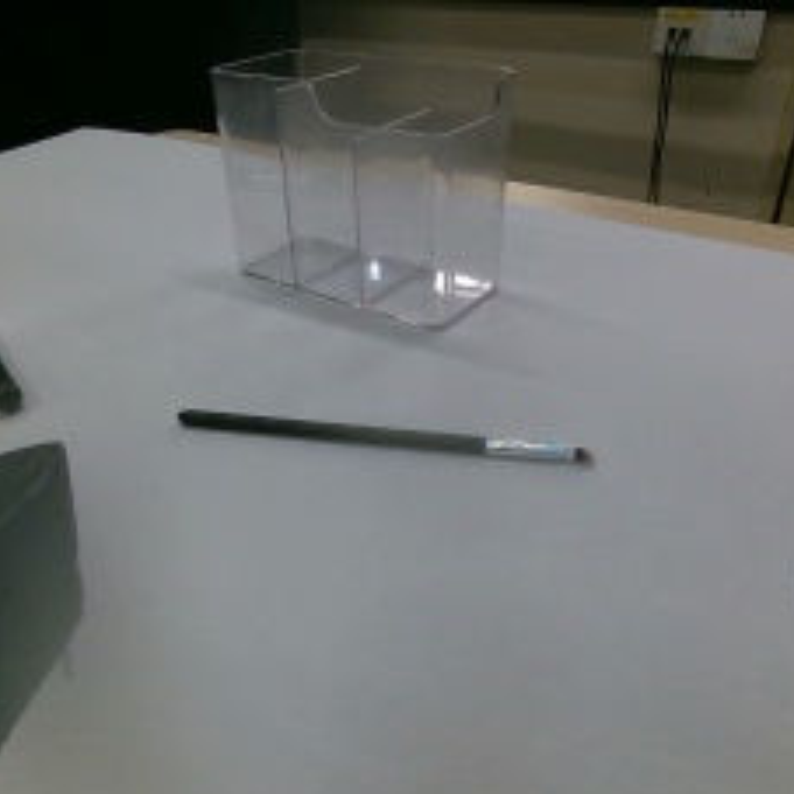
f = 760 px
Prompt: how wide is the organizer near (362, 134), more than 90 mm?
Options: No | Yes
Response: Yes

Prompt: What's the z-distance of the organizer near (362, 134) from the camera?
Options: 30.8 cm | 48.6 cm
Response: 30.8 cm

